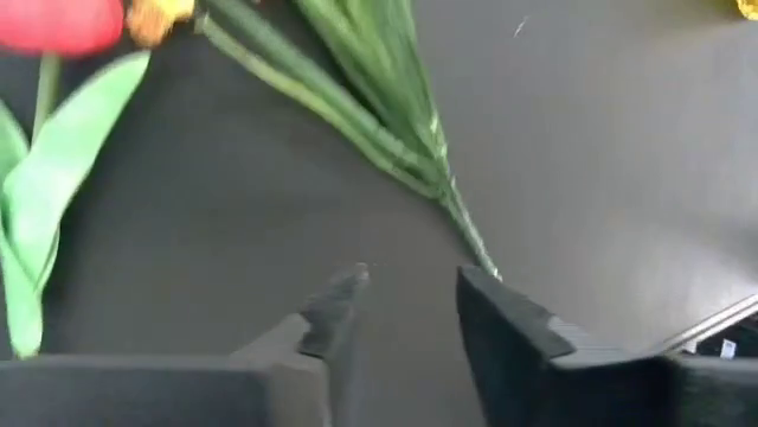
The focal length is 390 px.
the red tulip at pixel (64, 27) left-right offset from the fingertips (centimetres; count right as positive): -9.5
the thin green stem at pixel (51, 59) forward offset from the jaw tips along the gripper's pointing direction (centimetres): 2.8
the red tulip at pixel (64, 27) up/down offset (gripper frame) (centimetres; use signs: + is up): 6.8
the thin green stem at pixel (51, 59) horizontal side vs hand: left
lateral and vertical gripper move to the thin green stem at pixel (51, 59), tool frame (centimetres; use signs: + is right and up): -11.1, 6.1
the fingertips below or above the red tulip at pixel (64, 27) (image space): below
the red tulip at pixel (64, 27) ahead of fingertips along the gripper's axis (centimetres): 1.6
